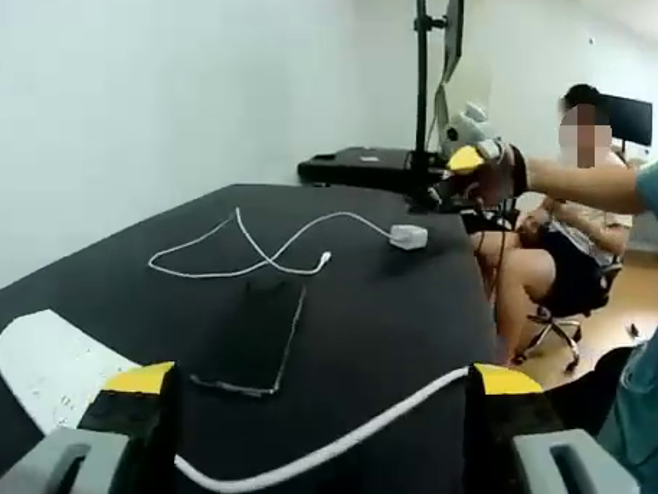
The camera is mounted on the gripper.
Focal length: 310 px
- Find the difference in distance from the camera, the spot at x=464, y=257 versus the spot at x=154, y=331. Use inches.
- roughly 7.5 inches
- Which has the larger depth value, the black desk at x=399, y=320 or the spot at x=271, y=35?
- the spot at x=271, y=35
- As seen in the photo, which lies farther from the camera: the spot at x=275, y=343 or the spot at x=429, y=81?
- the spot at x=429, y=81
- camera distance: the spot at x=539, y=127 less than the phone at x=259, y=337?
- no
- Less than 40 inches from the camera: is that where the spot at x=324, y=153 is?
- no
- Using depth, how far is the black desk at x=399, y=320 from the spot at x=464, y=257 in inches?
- roughly 8.5 inches
